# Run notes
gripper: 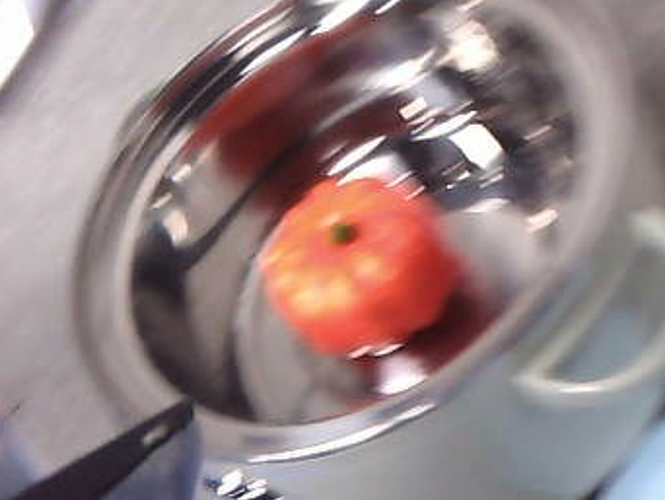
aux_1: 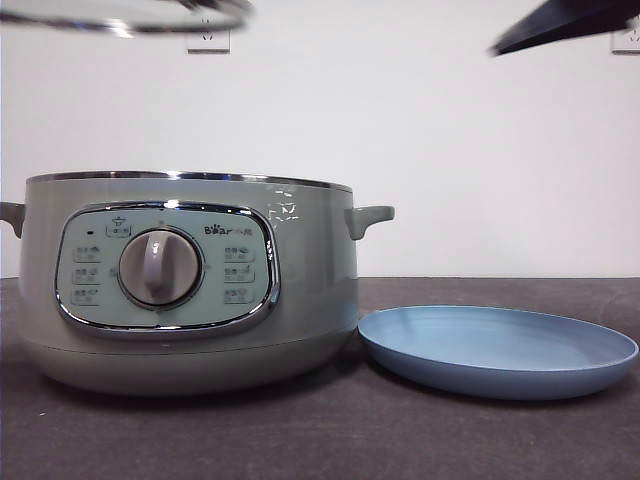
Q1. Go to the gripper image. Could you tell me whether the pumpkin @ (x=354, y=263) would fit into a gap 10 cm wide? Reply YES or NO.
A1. YES

